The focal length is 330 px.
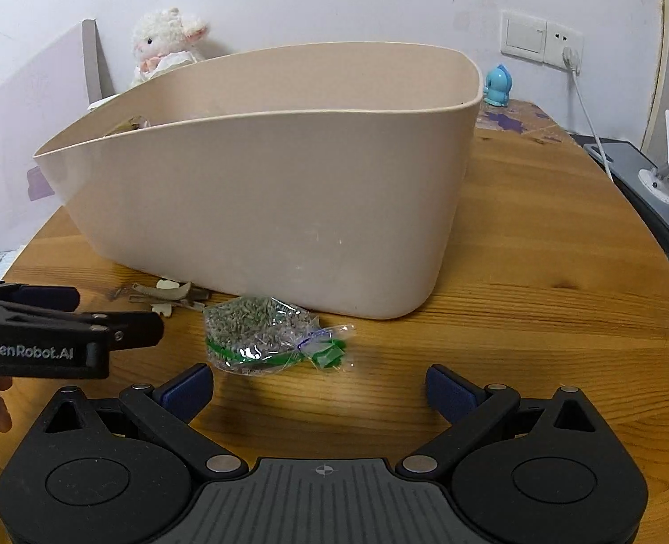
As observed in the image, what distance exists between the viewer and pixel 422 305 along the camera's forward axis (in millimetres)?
188

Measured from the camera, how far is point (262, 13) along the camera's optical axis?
44.8cm

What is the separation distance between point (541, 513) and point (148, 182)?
173mm

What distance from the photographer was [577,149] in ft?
1.14

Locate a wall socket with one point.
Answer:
(562,45)

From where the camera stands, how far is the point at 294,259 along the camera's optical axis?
0.486ft

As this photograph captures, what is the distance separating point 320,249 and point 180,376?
75 mm

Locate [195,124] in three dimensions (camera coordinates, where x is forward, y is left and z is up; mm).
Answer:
(101, 48, 52)

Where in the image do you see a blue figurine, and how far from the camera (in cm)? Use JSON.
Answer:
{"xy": [497, 83], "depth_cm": 42.6}

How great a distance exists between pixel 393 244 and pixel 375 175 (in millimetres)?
34

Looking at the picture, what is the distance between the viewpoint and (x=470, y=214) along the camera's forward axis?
0.811 ft

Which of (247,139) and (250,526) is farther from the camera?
(247,139)

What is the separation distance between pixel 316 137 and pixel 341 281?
0.07m

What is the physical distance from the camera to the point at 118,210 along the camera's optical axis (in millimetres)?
159

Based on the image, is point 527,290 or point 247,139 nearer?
point 247,139

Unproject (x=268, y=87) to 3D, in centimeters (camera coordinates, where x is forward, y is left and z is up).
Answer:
(28.3, 6.2, 17.9)

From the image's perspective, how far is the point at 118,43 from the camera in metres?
0.47

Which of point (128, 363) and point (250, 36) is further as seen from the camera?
point (250, 36)

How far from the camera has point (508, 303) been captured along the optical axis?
0.18 meters
